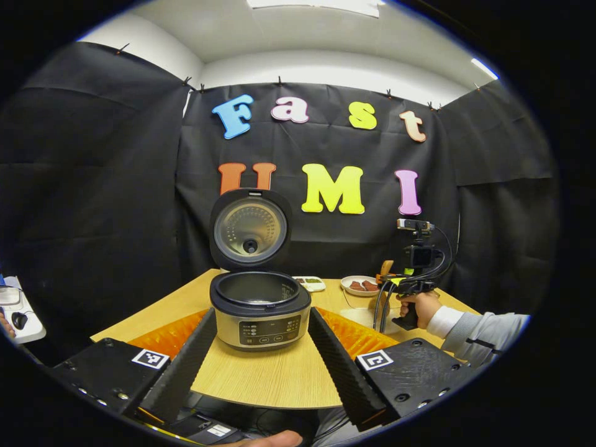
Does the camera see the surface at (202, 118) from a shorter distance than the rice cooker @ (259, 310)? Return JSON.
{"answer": false}
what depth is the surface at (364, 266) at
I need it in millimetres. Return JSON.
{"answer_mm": 1046}
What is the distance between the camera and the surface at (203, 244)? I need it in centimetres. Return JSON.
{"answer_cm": 100.0}
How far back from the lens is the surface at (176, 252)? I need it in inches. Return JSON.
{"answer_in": 37.0}
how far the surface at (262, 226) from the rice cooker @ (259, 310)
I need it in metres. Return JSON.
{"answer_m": 0.254}
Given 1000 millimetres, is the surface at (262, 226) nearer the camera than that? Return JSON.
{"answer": true}
